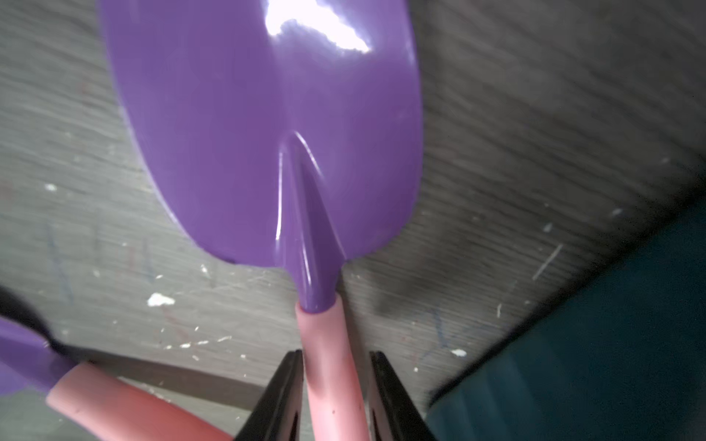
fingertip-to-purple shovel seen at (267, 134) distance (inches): 3.2
